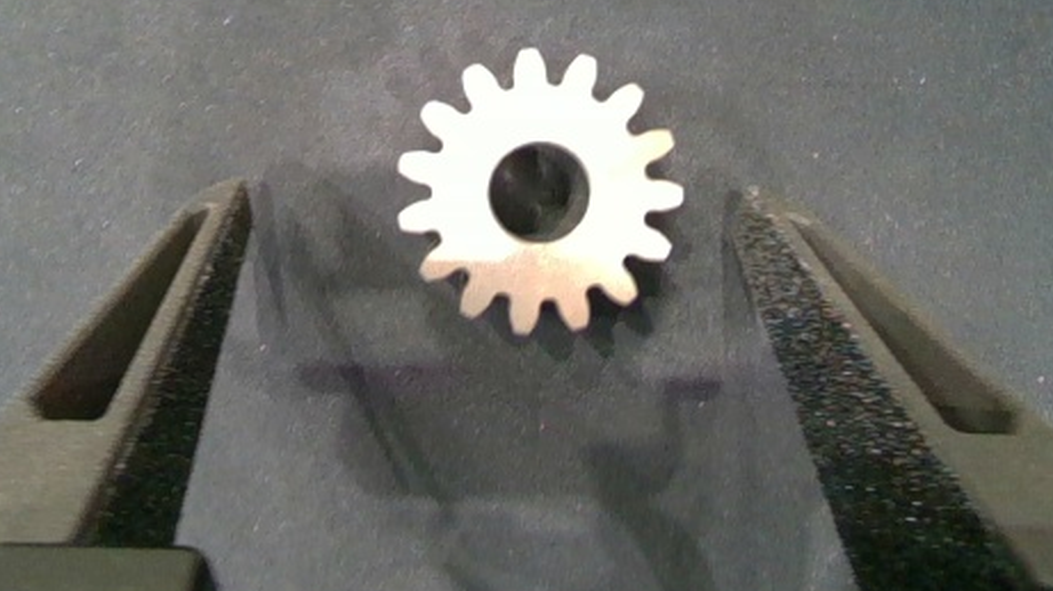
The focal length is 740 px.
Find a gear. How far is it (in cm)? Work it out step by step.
Location: (540, 270)
Endpoints: (535, 51), (545, 301)
Size in pixels = √((545 - 535)² + (301 - 51)²) = 250 px
Physical size ≈ 3.8 cm
Depth = focal length · physical size / size in pixels = 740 · 3.8 / 250 = 11.2 cm
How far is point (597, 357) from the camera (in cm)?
14.0
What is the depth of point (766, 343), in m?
0.139
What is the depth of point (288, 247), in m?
0.139
